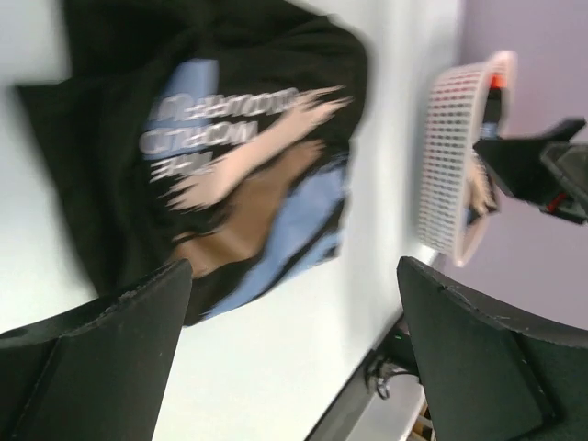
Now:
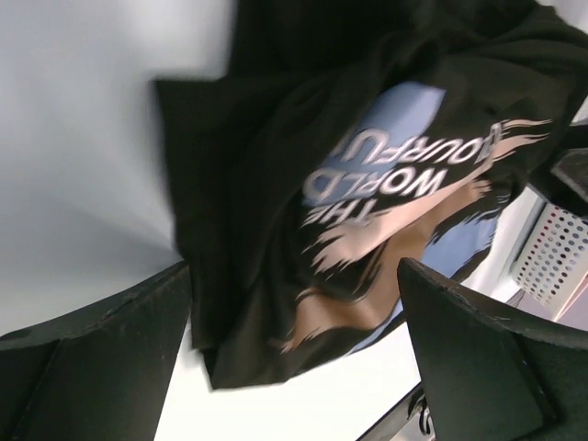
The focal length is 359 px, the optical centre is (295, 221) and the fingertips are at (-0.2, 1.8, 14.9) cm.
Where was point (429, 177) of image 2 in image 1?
[245, 128]
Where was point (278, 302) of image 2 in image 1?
[155, 242]
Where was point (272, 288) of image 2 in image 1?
[145, 231]
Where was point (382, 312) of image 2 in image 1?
[252, 242]
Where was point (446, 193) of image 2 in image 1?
[272, 144]
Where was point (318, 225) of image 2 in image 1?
[168, 178]
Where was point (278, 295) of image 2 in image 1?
[152, 235]
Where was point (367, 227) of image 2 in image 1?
[211, 174]
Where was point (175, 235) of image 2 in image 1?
[60, 204]
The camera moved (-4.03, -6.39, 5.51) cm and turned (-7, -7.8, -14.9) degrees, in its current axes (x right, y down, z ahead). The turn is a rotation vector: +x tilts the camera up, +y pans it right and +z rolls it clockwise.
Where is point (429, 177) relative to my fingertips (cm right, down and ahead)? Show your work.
Same point in image 1: (245, 128)
Lens distortion: small
Corrected for the turn = (245, 128) rotated by (7, 7.8, 14.9) degrees = (325, 77)
Parallax in x = 325 − 429 = -104 px
Pixels from centre = 325 − 295 = 30 px
Depth = (focal length × move right − pixels from centre × move ahead) ÷ parallax = (359 × (-4.03) − 30 × 5.51) ÷ (-104) = (-1446.77 − 165.3) ÷ (-104) = -1612.07 ÷ (-104) = 15.5 cm
Right of the camera = (x − centre x) × depth ÷ focal length = (429 − 295) × 15.5 ÷ 359 = 5.8 cm
Down from the camera = (y − centre y) × depth ÷ focal length = (177 − 221) × 15.5 ÷ 359 = -1.9 cm
Offset = (right, down, depth) − fingertips = (5.8, -1.9, 15.5) − (-0.2, 1.8, 14.9) = (6.0, -3.7, 0.6) cm
Would the fingertips close on that exact spot? no
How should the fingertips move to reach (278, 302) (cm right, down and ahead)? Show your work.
Same point in image 1: (155, 242)
Lens distortion: small
Corrected for the turn = (155, 242) rotated by (7, 7.8, 14.9) degrees = (213, 169)
Parallax in y = 169 − 302 = -133 px
Pixels from centre = 169 − 221 = -52 px
Depth = (focal length × move down − pixels from centre × move ahead) ÷ parallax = (359 × (-6.39) − (-52) × 5.51) ÷ (-133) = (-2294.01 − (-286.52)) ÷ (-133) = -2007.49 ÷ (-133) = 15.1 cm
Right of the camera = (x − centre x) × depth ÷ focal length = (278 − 295) × 15.1 ÷ 359 = -0.7 cm
Down from the camera = (y − centre y) × depth ÷ focal length = (302 − 221) × 15.1 ÷ 359 = 3.4 cm
Offset = (right, down, depth) − fingertips = (-0.7, 3.4, 15.1) − (-0.2, 1.8, 14.9) = (-0.5, 1.6, 0.2) cm
Would the fingertips close on that exact spot? maybe
